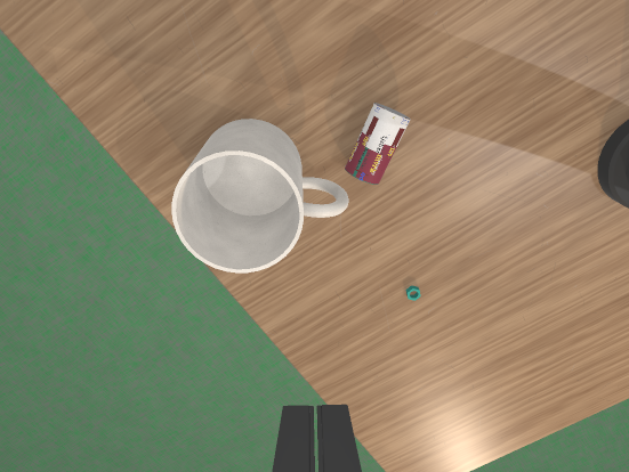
What's the z-distance of the battery seen at [377, 144] from the camera?
[1] 40 centimeters [2] 96 centimeters [3] 62 centimeters
-> [1]
Estimate how far from the lens the spot at [147, 252] is.
[1] 87 centimeters [2] 145 centimeters
-> [2]
How long would a straight line from the battery seen at [377, 144] to the spot at [290, 197] be?
[1] 6 centimeters [2] 16 centimeters [3] 28 centimeters [4] 9 centimeters
-> [4]
which one closer to camera, the spot at [18, 97] or the nut seen at [414, 295]?
[1] the spot at [18, 97] [2] the nut seen at [414, 295]
-> [2]
the mug seen at [247, 197] further than 20 centimeters from cam
[1] No [2] Yes
-> [2]
Compute the depth difference, the spot at [61, 454] minus the spot at [15, 155].
[1] 45 centimeters [2] 24 centimeters
-> [1]
So is the spot at [8, 127] further from the camera than 53 centimeters, would you say?
[1] Yes [2] No
-> [1]
What distance separates the mug seen at [247, 197] from the nut seen at [414, 295]?
[1] 20 centimeters [2] 43 centimeters
-> [1]
